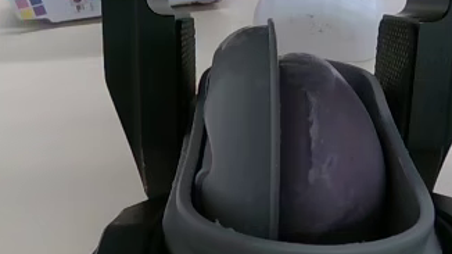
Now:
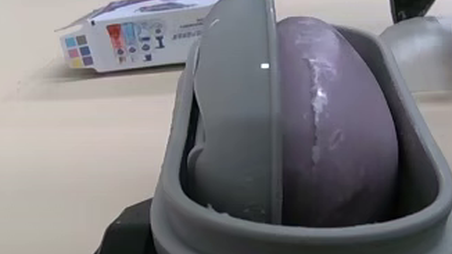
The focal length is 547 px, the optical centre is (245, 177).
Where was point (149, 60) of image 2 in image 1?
hidden
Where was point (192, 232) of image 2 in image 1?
on the gripper
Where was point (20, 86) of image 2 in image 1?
out of view
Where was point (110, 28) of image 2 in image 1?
out of view
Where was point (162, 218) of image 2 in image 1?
on the gripper
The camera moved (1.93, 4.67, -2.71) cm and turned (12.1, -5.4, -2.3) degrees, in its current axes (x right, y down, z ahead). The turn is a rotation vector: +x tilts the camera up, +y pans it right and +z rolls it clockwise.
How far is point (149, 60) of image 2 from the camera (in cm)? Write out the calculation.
In image 1: hidden, so can't triangulate
Depth: about 36.7 cm
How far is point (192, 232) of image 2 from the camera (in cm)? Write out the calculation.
In image 1: it moves with the camera, so can't triangulate
Depth: about 6.5 cm
